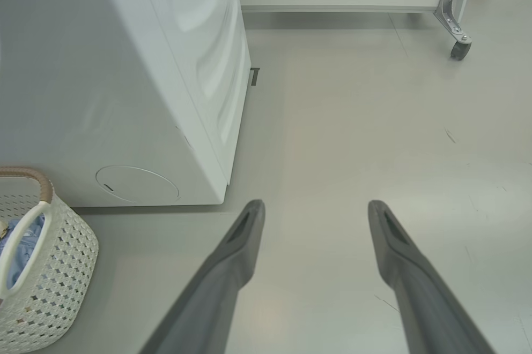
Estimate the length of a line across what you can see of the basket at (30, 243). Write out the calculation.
True size ≈ 22.6 cm
Edges: (30, 168), (30, 351)
Size in pixels = 351 − 168 = 183 px
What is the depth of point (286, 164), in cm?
51.0
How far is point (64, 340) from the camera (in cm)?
34.6
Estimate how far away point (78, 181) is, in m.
0.362
